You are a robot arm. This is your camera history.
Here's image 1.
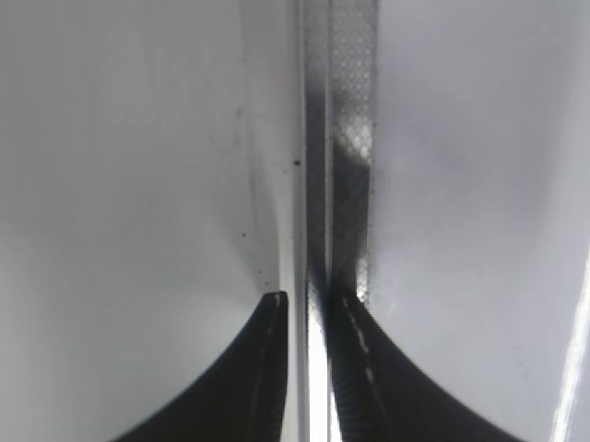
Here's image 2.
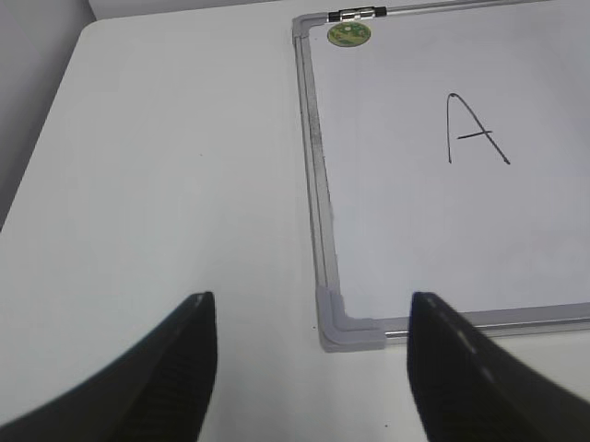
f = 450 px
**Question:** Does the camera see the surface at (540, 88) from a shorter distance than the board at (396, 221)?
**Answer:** No

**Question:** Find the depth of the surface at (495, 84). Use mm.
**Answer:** 509 mm

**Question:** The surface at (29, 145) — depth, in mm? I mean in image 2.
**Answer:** 567 mm

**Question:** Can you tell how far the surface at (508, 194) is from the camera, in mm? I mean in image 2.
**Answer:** 415 mm

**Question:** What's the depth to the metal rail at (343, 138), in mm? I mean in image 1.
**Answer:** 109 mm

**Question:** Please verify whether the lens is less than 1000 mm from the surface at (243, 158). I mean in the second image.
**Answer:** Yes

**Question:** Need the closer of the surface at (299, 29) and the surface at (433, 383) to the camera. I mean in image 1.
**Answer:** The surface at (433, 383)

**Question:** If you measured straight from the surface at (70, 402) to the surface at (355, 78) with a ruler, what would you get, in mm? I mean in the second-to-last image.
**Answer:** 125 mm

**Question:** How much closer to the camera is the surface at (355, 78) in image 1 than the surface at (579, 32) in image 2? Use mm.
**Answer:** 453 mm

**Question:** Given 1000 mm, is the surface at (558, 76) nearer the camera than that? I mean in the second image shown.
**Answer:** Yes

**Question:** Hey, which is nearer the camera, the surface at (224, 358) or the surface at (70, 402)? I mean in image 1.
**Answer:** The surface at (224, 358)

